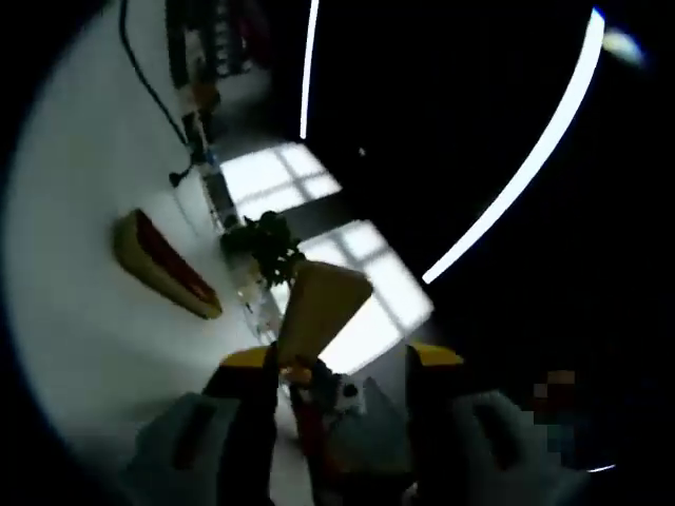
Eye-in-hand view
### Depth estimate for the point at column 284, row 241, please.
97.7 cm

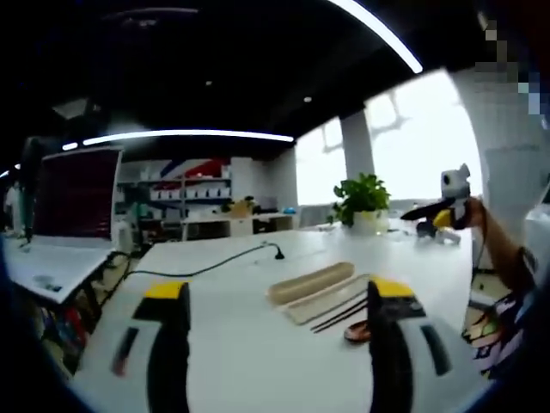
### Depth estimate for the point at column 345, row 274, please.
41.0 cm

